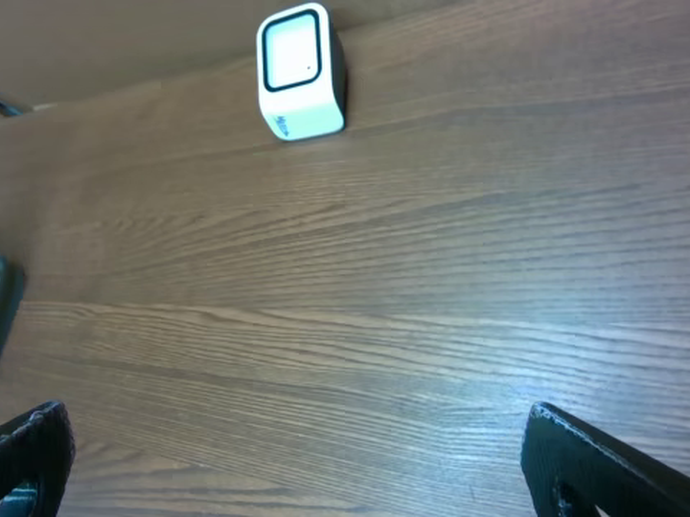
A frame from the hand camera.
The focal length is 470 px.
What's the range from the camera to the spot at pixel (472, 285)? (Unit: millimeters) Leave out the unit. 427
Distance of the spot at pixel (387, 460) from the lens? (Unit: millimeters) Leave out the unit. 398
Which is the far one, the spot at pixel (621, 188) or the spot at pixel (105, 127)? spot at pixel (105, 127)
